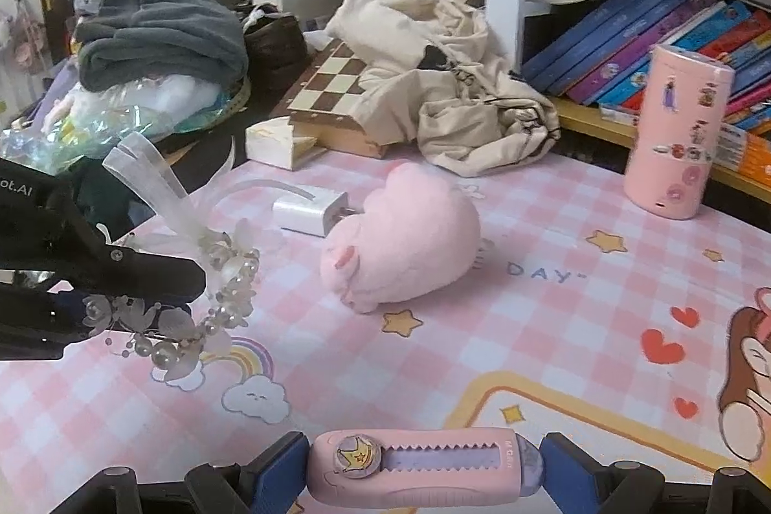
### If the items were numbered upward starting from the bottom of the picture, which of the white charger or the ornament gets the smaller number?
the ornament

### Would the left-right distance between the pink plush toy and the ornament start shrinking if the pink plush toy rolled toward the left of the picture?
yes

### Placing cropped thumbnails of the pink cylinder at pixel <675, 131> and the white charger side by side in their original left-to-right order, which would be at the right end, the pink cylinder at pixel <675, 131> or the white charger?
the pink cylinder

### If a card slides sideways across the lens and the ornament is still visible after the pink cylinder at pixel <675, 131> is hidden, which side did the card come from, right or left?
right

